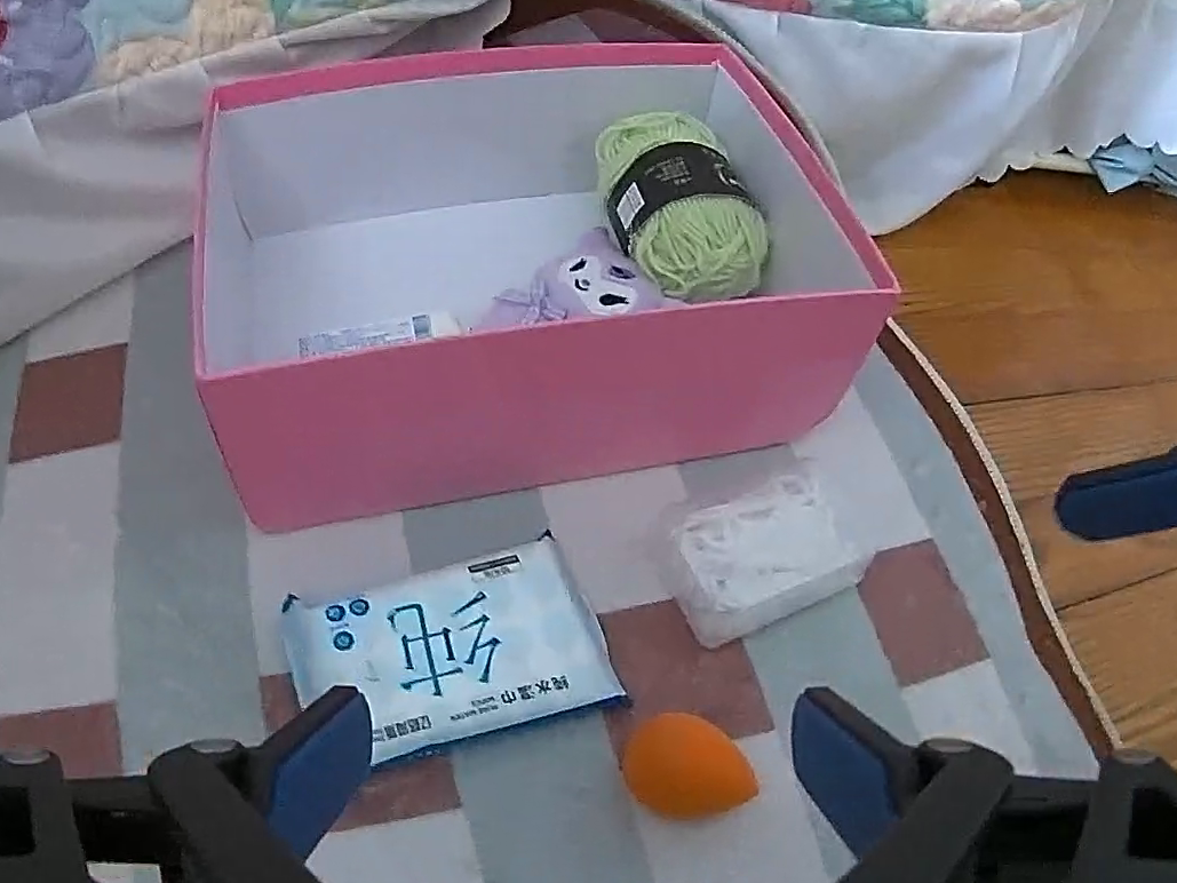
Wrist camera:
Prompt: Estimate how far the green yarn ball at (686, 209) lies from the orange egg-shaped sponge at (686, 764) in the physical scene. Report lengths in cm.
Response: 26.3 centimeters

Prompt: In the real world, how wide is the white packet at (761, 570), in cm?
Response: 5.5 centimeters

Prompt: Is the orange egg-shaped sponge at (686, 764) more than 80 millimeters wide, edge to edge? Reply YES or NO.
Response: NO

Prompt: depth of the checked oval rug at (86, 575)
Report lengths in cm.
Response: 33.8 centimeters

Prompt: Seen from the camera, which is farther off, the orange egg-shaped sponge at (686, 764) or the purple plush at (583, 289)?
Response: The purple plush

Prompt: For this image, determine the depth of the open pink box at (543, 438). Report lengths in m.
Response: 0.357 meters

